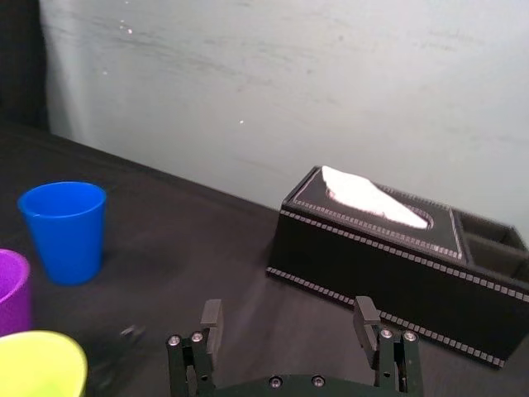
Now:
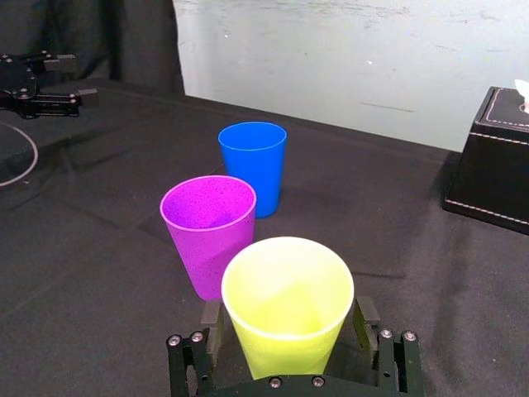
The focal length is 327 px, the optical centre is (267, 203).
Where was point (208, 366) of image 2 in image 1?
on the gripper
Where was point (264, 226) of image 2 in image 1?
[75, 294]
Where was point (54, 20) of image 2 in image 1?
out of view
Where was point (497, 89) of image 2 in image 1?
[317, 169]
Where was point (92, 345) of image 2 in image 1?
out of view
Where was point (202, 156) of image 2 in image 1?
hidden
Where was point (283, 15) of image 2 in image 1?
[164, 65]
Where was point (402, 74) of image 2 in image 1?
[269, 136]
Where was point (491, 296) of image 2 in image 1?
[281, 368]
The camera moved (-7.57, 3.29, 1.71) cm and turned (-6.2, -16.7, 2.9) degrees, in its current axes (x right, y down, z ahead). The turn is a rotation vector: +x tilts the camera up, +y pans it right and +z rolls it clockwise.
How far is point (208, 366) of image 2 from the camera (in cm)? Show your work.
In image 1: it moves with the camera, so can't triangulate
Estimated depth ≈ 14.0 cm
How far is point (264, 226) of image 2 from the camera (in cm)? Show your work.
In image 1: (75, 294)
Lens distortion: small
Corrected for the turn = (75, 294) rotated by (6.2, 16.7, -2.9) degrees = (193, 255)
Disparity in x = 193 - 264 = -71 px
Pixels from centre = 193 - 267 = -74 px
Depth = (focal length × move right - pixels from centre × move ahead) / disparity = (327 × (-7.57) - (-74) × 1.71) / (-71) = (-2475.39 - (-126.54)) / (-71) = -2348.85 / (-71) = 33.1 cm
